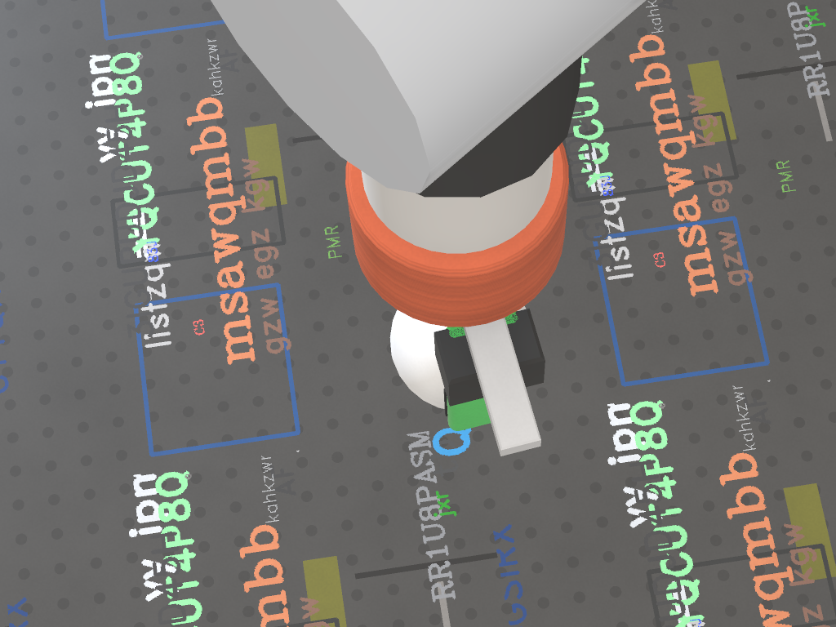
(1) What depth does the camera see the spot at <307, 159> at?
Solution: Depth: 31.5 inches.
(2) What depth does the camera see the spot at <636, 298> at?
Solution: Depth: 30.5 inches.
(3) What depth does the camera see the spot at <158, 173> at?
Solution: Depth: 31.4 inches.
